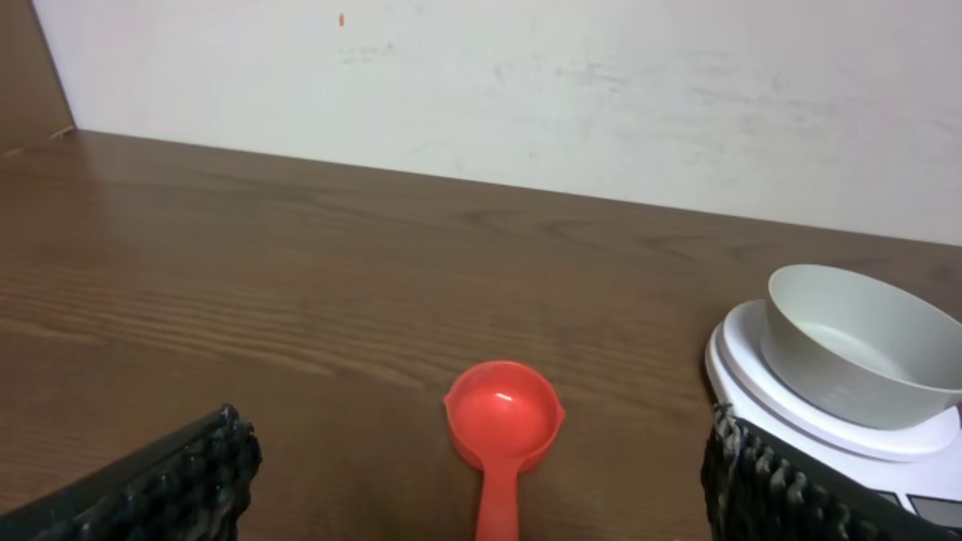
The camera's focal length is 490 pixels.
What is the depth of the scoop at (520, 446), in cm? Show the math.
True size ~ 4.9 cm
Opposite edges: (464, 459), (552, 439)
Size in pixels = sqrt((552 - 464)**2 + (459 - 439)**2) = 90 px
Depth = focal length * true size / size in pixels = 490 * 4.9 / 90 = 26.7 cm
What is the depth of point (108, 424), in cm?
26.9
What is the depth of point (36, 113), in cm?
56.5
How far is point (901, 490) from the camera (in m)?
0.264
